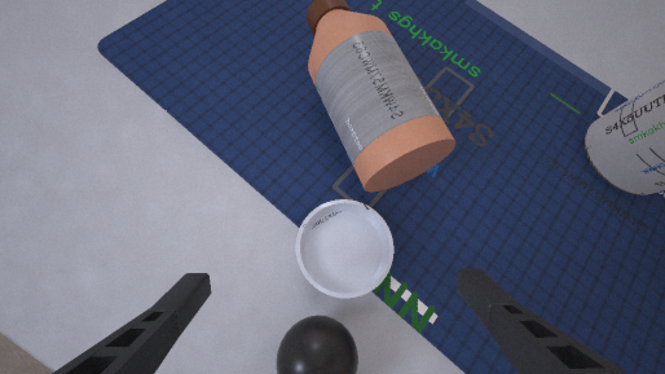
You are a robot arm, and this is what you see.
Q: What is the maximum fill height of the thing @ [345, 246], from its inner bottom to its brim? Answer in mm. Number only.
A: 9
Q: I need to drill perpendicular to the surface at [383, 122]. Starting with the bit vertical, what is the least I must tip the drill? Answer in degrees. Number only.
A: 29
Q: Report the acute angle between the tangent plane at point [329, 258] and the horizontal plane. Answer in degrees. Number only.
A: 0
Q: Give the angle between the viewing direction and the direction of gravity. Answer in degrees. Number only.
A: 22
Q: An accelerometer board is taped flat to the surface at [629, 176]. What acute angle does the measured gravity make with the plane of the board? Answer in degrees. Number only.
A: 0
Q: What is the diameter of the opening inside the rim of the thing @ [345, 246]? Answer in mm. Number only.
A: 52
